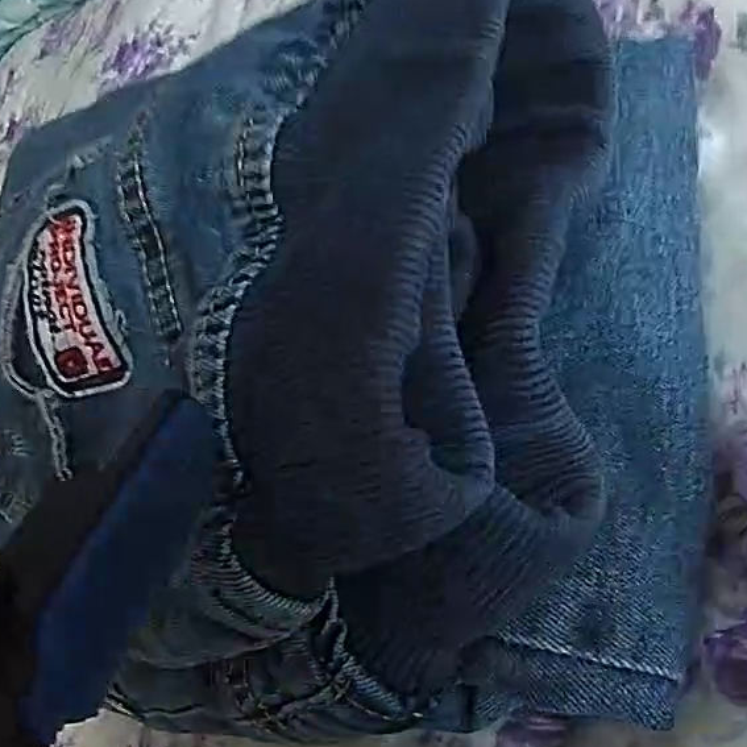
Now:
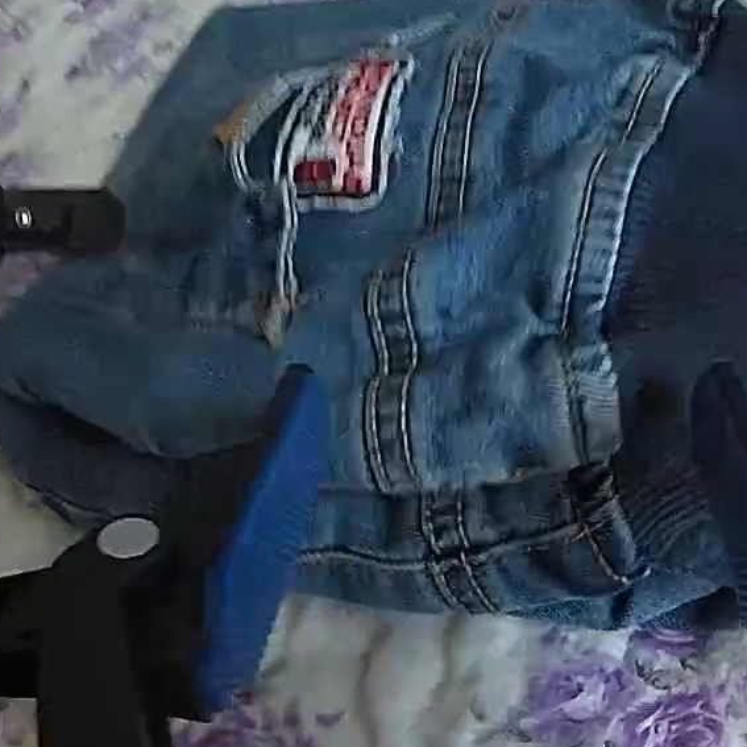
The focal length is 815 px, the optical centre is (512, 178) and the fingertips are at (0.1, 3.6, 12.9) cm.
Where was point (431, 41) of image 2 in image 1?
[98, 170]
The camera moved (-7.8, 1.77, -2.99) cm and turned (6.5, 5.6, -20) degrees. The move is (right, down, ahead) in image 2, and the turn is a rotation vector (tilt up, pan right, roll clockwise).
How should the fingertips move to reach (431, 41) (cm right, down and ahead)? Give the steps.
Same point in image 1: (98, 170)
Lens distortion: large, but it has little effect on this depth
Without the rotation = (98, 170) rotated by (-6.5, -5.6, 20) degrees = (10, 100)
Shift in x = 10 - 431 = -421 px
Pixels from centre = 10 - 512 = -502 px
Depth = (focal length · move right - pixels from centre · move ahead) / shift = (815 · (-7.8) - (-502) · (-2.99)) / (-421) = (-6357 - 1500.98) / (-421) = -7857.98 / (-421) = 18.7 cm
Right of the camera = (x - centre x) · depth / focal length = (431 - 512) · 18.7 / 815 = -1.9 cm
Down from the camera = (y - centre y) · depth / focal length = (41 - 178) · 18.7 / 815 = -3.1 cm
Offset = (right, down, depth) - fingertips = (-1.9, -3.1, 18.7) - (0.1, 3.6, 12.9) = (-2.0, -6.7, 5.8) cm
Between the fingers? no
